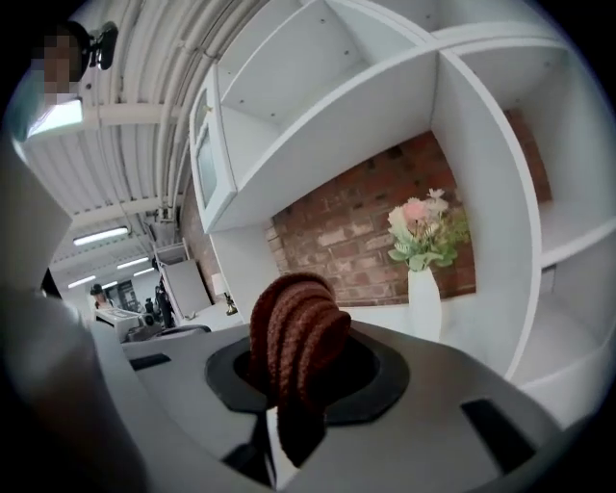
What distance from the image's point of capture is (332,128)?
0.194 meters

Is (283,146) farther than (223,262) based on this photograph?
No

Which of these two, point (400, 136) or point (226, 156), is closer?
point (400, 136)

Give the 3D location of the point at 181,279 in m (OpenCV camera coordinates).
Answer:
(-2.031, 0.548, 1.852)

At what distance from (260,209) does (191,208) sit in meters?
2.079

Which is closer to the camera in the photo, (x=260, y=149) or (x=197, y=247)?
(x=260, y=149)

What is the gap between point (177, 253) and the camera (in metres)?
2.547

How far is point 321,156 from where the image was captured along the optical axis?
0.274m

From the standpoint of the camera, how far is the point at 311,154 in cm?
25.5

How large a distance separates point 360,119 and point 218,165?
1.074 feet

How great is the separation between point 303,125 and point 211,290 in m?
2.538

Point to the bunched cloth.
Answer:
(295,346)

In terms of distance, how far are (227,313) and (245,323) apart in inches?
34.31

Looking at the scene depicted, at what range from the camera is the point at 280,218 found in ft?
2.236

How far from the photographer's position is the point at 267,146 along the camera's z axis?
0.401 m

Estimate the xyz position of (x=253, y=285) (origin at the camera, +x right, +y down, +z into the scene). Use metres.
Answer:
(-0.228, 0.165, 0.567)

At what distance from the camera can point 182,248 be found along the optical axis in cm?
255.3

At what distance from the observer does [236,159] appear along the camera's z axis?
31.1 cm
